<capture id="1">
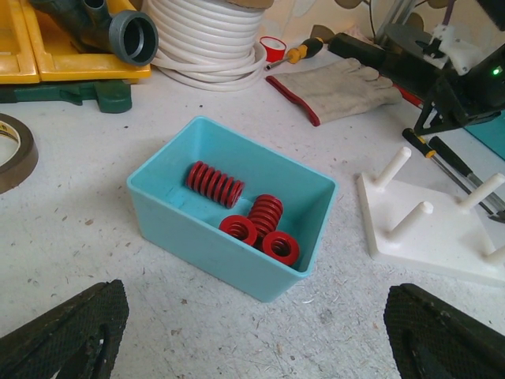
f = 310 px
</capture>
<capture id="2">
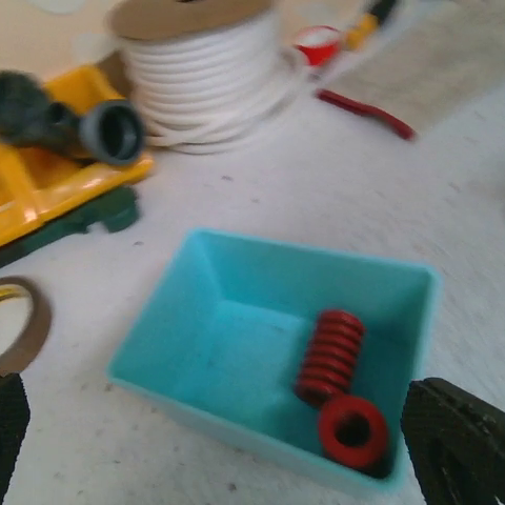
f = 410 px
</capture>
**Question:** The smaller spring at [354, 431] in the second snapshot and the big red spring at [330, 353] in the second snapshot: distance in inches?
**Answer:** From the smaller spring at [354, 431] in the second snapshot to the big red spring at [330, 353] in the second snapshot it is 1.8 inches.

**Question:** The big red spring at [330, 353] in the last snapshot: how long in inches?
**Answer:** The maximum extent of the big red spring at [330, 353] in the last snapshot is roughly 2.2 inches.

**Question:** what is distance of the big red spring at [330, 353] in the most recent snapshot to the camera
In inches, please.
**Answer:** The camera is separated from the big red spring at [330, 353] in the most recent snapshot by 8.9 inches.

